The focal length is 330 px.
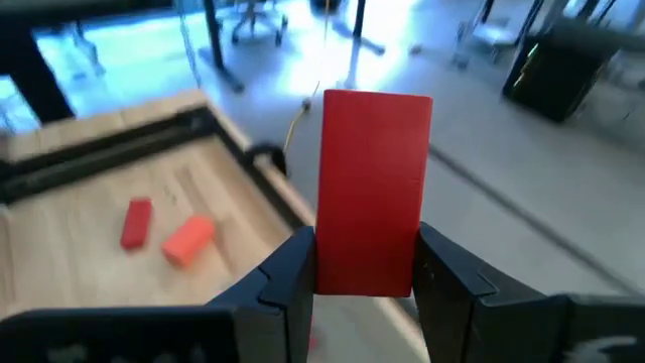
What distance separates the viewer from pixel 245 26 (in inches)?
130.42

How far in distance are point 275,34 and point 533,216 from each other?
2752 millimetres

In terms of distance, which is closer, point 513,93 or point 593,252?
point 593,252

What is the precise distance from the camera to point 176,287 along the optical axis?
38.9cm

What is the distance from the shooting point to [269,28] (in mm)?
3329

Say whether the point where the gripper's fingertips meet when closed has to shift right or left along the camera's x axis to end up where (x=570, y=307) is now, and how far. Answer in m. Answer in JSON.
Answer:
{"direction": "right", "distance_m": 0.019}

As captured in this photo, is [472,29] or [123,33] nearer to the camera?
[123,33]

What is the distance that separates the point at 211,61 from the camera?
2728mm

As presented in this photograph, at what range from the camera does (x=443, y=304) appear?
0.073m

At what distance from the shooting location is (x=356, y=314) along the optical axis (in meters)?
0.362

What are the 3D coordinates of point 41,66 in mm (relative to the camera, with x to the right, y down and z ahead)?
(-620, -252, 701)

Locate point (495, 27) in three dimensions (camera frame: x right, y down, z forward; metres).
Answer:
(1.855, -1.722, 3.609)

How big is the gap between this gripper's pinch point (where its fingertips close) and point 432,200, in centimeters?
169.2

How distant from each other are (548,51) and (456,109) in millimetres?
766

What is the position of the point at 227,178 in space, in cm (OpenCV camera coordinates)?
(-16.2, -0.6, 52.4)

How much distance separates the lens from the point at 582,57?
7.161 ft

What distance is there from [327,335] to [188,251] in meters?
0.193

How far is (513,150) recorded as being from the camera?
207.9 cm

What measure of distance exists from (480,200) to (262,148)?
4.972ft

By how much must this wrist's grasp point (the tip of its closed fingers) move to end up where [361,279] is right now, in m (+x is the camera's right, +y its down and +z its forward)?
(-0.001, 0.011, -0.010)

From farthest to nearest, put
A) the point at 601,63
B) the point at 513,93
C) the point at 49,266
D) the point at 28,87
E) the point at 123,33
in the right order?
1. the point at 123,33
2. the point at 513,93
3. the point at 601,63
4. the point at 28,87
5. the point at 49,266

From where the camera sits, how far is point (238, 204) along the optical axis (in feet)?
1.600

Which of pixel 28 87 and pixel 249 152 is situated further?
pixel 28 87

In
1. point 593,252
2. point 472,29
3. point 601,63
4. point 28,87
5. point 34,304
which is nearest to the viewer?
point 34,304

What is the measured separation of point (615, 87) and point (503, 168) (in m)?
1.884

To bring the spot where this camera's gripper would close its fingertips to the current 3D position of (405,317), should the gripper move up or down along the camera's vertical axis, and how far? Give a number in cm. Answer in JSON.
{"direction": "down", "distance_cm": 13.2}

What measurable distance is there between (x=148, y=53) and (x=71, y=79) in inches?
23.87
